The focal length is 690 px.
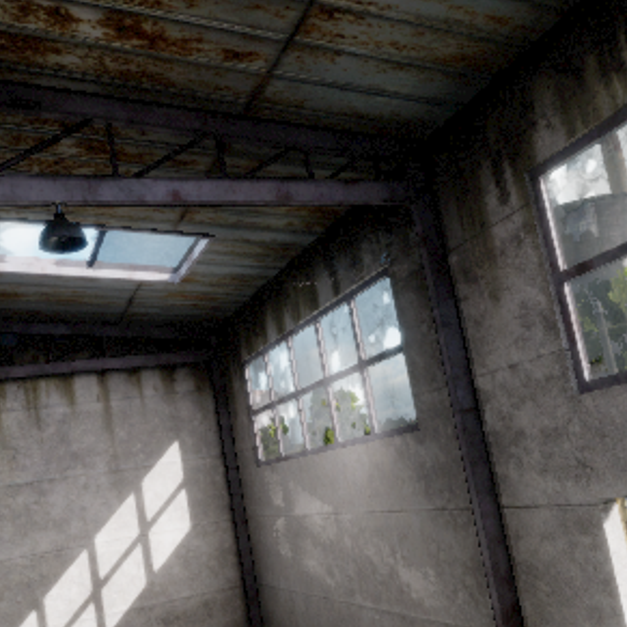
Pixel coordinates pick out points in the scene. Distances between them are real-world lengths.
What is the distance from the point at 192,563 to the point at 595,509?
30.4ft

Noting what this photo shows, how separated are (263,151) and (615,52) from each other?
353 centimetres

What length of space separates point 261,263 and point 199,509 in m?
5.53

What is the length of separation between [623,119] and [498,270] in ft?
5.65

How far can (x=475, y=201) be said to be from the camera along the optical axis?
735cm

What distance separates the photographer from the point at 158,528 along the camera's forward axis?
43.1ft

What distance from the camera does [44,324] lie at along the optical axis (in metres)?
13.2

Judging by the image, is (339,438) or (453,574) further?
(339,438)

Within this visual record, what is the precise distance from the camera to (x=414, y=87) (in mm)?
7048

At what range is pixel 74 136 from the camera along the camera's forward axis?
717cm

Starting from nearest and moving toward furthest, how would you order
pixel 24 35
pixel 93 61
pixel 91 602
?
1. pixel 24 35
2. pixel 93 61
3. pixel 91 602

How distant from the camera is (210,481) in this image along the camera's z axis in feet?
45.5

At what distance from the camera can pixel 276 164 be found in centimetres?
820

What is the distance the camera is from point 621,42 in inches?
229

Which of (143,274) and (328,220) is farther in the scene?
(143,274)

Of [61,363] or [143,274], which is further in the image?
[61,363]

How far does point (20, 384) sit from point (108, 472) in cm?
243

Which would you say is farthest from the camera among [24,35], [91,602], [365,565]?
[91,602]

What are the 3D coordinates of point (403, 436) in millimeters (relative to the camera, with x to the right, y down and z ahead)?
(1095, 1566, 8613)

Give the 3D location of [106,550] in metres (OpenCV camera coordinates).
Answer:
(-4.02, 4.61, 12.59)

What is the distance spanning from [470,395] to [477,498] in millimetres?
1078

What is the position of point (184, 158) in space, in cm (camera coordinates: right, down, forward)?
(-148, -169, 783)

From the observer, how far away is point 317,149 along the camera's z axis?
7.47 metres
